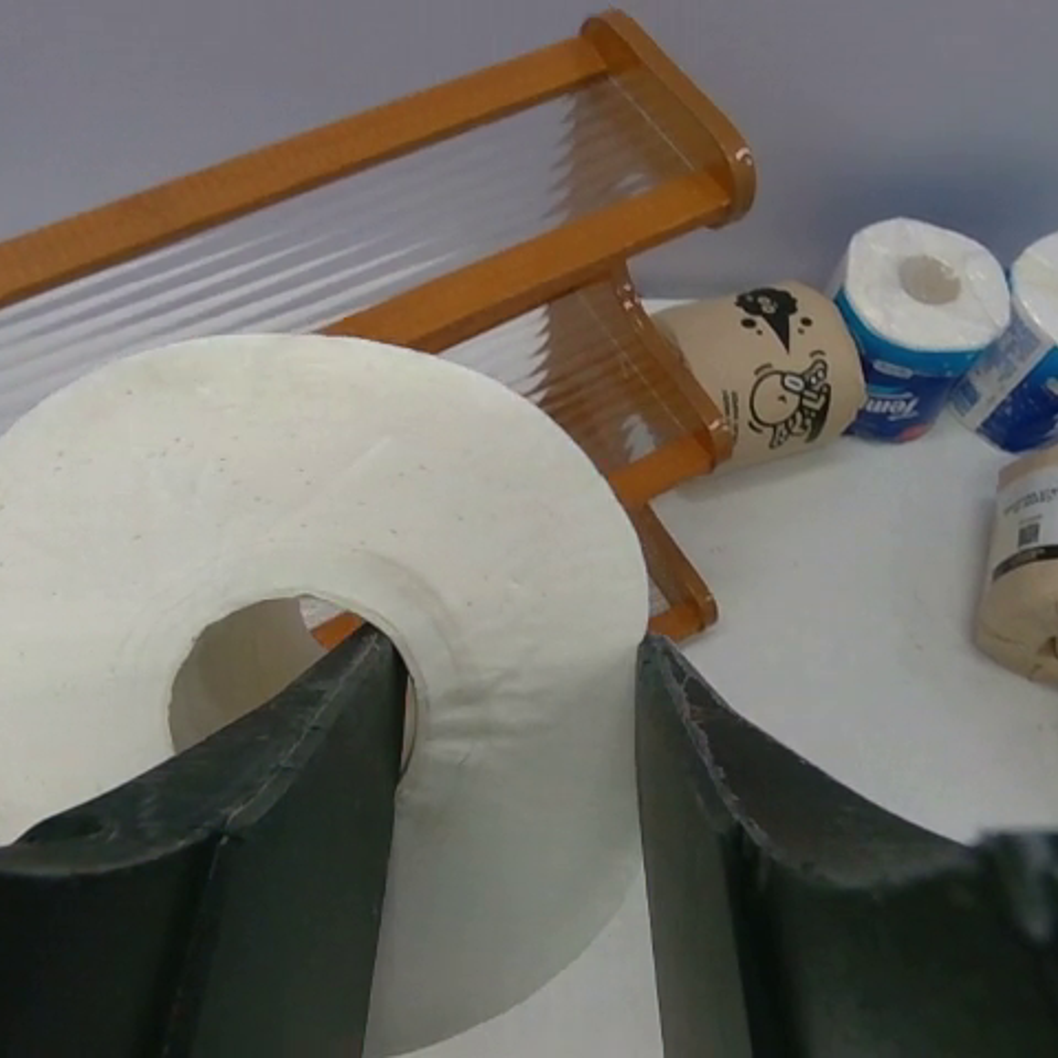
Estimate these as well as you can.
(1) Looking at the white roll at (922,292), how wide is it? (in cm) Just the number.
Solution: 9.3
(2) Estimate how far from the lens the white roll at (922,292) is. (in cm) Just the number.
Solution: 59.1
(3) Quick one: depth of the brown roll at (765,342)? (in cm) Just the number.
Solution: 57.7
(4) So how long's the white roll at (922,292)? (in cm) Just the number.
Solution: 13.6
